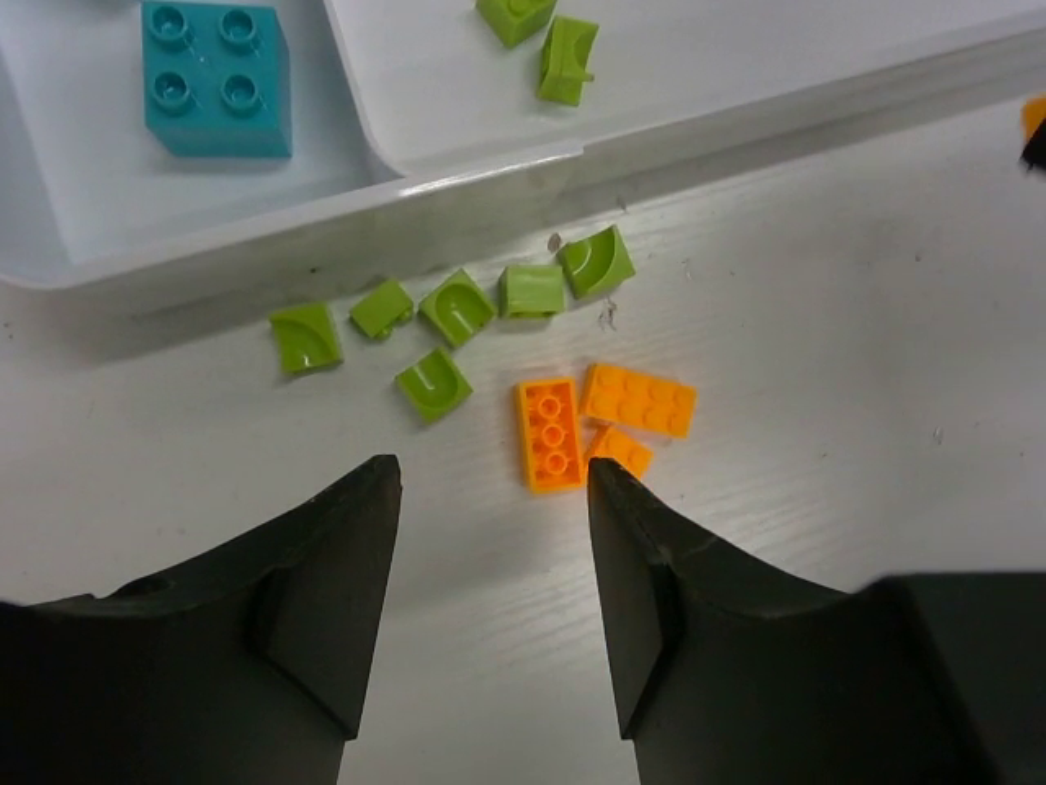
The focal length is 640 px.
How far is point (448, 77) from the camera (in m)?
0.184
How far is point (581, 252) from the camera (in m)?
0.185
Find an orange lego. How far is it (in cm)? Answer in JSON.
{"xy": [623, 396], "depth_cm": 18.7}
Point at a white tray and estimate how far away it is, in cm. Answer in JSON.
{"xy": [445, 98], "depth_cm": 18.3}
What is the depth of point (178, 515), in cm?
17.5
